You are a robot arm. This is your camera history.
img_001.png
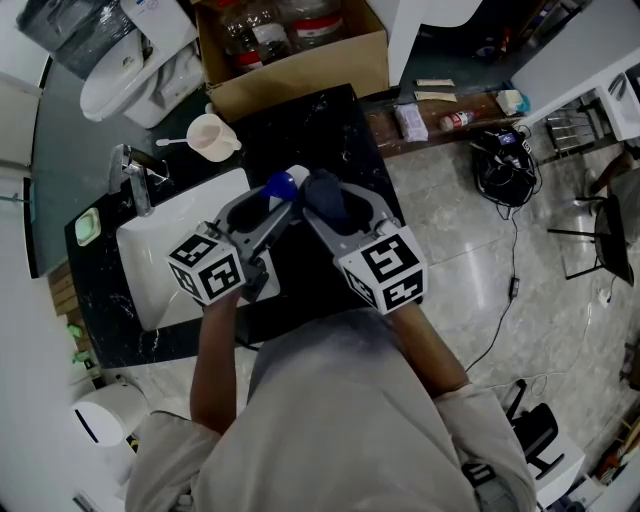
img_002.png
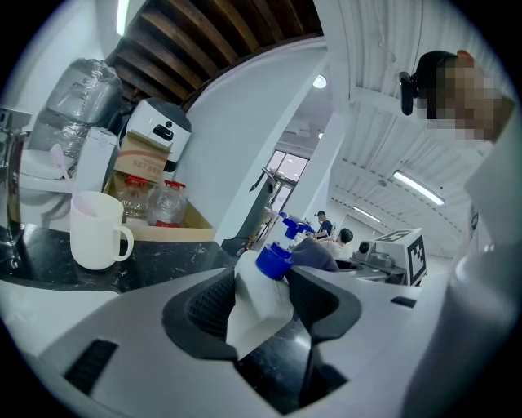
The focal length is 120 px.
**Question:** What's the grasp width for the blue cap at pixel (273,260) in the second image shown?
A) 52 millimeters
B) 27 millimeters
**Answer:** B) 27 millimeters

